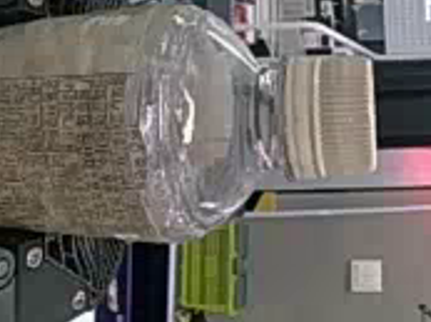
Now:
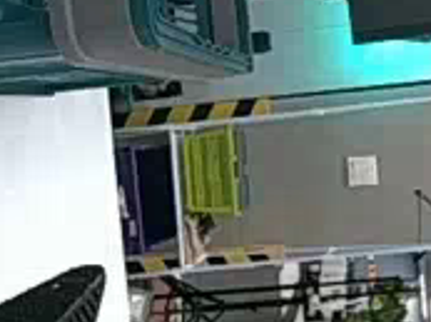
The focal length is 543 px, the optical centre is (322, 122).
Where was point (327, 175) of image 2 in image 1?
[329, 279]
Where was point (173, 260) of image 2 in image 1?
out of view
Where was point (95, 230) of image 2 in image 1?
out of view
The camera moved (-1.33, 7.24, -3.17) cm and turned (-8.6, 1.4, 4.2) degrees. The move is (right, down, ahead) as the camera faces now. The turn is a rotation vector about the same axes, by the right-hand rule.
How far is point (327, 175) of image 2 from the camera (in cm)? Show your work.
Same point in image 1: (329, 279)
Lens distortion: small
With the camera's turn undone = (329, 279) rotated by (8.6, -1.4, -4.2) degrees = (324, 193)
Shift in y = 193 - 175 = 18 px
Pixels from centre = 193 - 122 = 71 px
Depth = (focal length * move down - pixels from centre * move ahead) / shift = (543 * 7.24 - 71 * (-3.17)) / 18 = (3931.32 - (-225.07)) / 18 = 4156.39 / 18 = 230.9 cm
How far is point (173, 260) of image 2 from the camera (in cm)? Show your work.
Same point in image 1: out of view, so can't triangulate
Depth: about 221.8 cm
